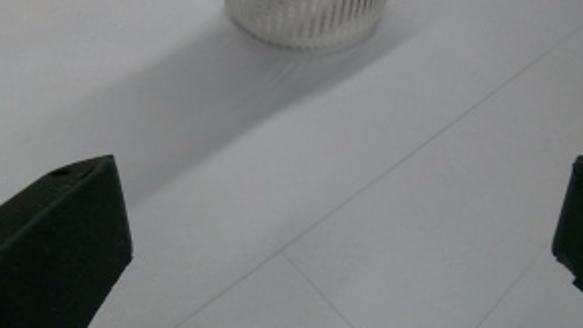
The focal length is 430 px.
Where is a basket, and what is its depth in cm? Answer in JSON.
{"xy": [307, 10], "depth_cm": 27.4}
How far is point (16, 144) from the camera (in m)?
0.229
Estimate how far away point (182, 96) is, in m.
0.265
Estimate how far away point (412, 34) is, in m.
0.334
